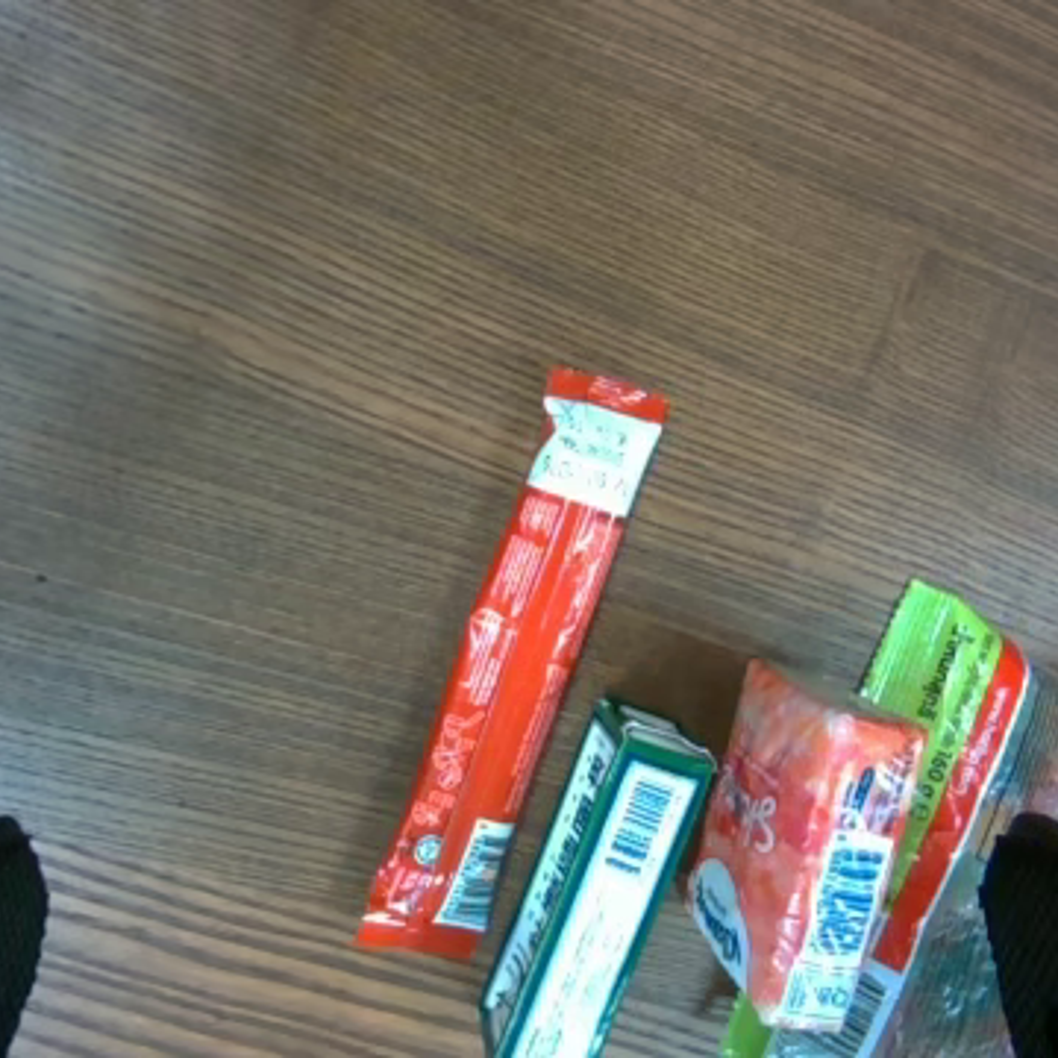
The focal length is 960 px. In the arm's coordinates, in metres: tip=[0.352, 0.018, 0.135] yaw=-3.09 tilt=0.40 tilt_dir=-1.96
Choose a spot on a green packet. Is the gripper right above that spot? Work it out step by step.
Green packet: pixel (630, 803)
Going straight down, the gripper lands at: (412, 608)
Gap right in the picture ~ 0.049 m
Gap up in the picture ~ -0.043 m
Picture right, in the arm's axes = (cos(yaw), sin(yaw)) = (cos(-3.09), sin(-3.09)) = (-0.999, -0.052)
Picture up, in the arm's axes = (-sin(yaw), cos(yaw)) = (0.052, -0.999)
Move = gap right * picture right + gap up * picture up = 0.049 * (-0.999, -0.052) + (-0.043) * (0.052, -0.999) = (-0.051, 0.040) m
New position = tip + move = (0.352, 0.018) + (-0.051, 0.040) = (0.301, 0.058) m
Length of the move = sqrt((-0.051)**2 + 0.040**2) = 0.065 m
Lined up (within 0.02 m)? 0.065 >= 0.02, so no
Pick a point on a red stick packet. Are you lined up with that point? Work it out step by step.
Red stick packet: pixel (527, 627)
Going straight down, the gripper lands at: (412, 608)
Gap right in the picture ~ 0.029 m
Gap up in the picture ~ -0.004 m
Picture right, in the arm's axes = (cos(yaw), sin(yaw)) = (cos(-3.09), sin(-3.09)) = (-0.999, -0.052)
Picture up, in the arm's axes = (-sin(yaw), cos(yaw)) = (0.052, -0.999)
Move = gap right * picture right + gap up * picture up = 0.029 * (-0.999, -0.052) + (-0.004) * (0.052, -0.999) = (-0.029, 0.002) m
New position = tip + move = (0.352, 0.018) + (-0.029, 0.002) = (0.323, 0.020) m
Length of the move = sqrt((-0.029)**2 + 0.002**2) = 0.029 m
Lined up (within 0.02 m)? 0.029 >= 0.02, so no
